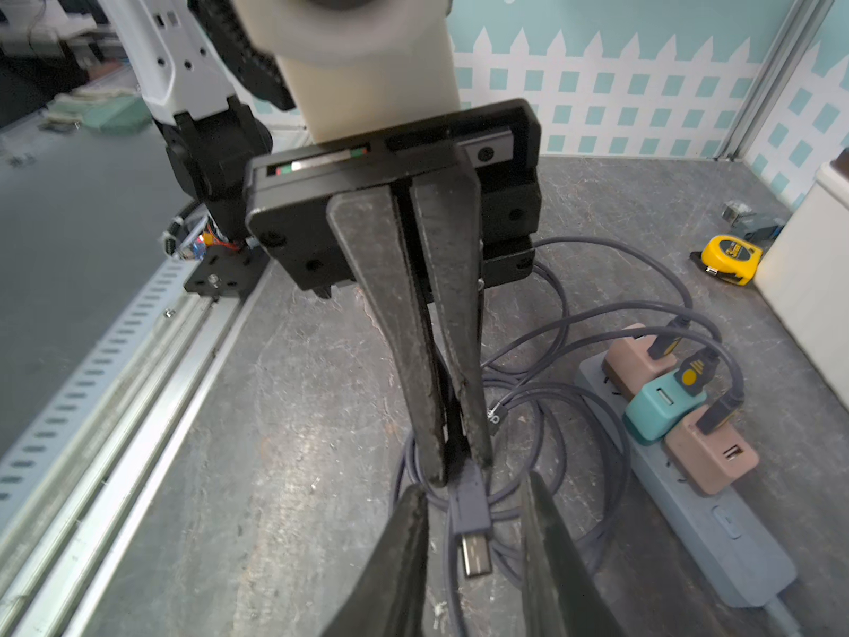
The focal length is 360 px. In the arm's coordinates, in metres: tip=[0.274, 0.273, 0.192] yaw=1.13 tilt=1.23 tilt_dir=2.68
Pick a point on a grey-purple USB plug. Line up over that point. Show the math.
Grey-purple USB plug: at (469, 518)
Going straight down, the gripper lands at: (469, 512)
Gap right in the image ≈ -0.001 m
Gap up in the image ≈ -0.004 m
Image right, in the arm's axes = (cos(yaw), sin(yaw)) = (cos(1.13), sin(1.13)) = (0.427, 0.904)
Image up, in the arm's axes = (-sin(yaw), cos(yaw)) = (-0.904, 0.427)
Move = gap right × image right + gap up × image up = -0.001 × (0.427, 0.904) + (-0.004) × (-0.904, 0.427) = (0.003, -0.003) m
Target = tip + move = (0.274, 0.273) + (0.003, -0.003) = (0.277, 0.270) m
Length of the move = √(0.003² + (-0.003)²) = 0.004 m
Lined up before moving (within 0.02 m)? 0.004 < 0.02, so yes
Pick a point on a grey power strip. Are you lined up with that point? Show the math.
Grey power strip: at (698, 529)
Going straight down, the gripper lands at: (469, 512)
Gap right in the image ≈ 0.157 m
Gap up in the image ≈ 0.035 m, ignoring height (the point only appears below the landing spot because of the viewpoint)
Image right, in the arm's axes = (cos(yaw), sin(yaw)) = (cos(1.13), sin(1.13)) = (0.427, 0.904)
Image up, in the arm's axes = (-sin(yaw), cos(yaw)) = (-0.904, 0.427)
Move = gap right × image right + gap up × image up = 0.157 × (0.427, 0.904) + 0.035 × (-0.904, 0.427) = (0.035, 0.157) m
Target = tip + move = (0.274, 0.273) + (0.035, 0.157) = (0.309, 0.430) m
Length of the move = √(0.035² + 0.157²) = 0.161 m
Lined up (within 0.02 m)? 0.161 ≥ 0.02, so no
